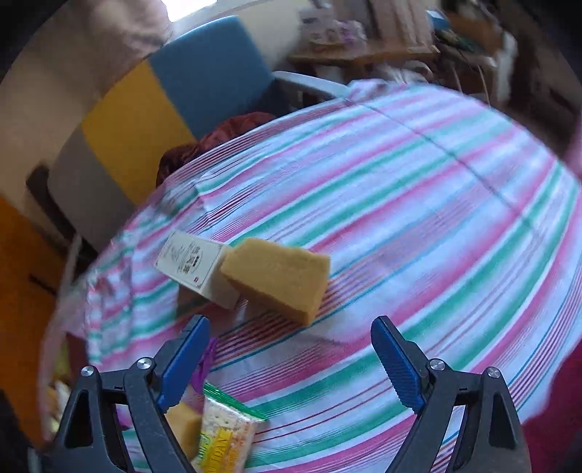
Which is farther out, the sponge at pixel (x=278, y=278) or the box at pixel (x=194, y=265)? box
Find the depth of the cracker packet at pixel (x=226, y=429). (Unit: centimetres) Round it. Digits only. 13
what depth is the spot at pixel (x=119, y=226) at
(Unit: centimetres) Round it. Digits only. 80
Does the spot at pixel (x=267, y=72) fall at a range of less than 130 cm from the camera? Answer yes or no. Yes.
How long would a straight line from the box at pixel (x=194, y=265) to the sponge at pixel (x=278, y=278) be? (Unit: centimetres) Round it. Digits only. 9
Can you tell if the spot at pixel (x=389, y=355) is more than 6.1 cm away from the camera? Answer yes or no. Yes.
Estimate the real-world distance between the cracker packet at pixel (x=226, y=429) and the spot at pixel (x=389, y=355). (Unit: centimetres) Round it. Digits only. 14
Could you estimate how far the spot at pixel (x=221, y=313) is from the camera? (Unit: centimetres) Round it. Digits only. 22
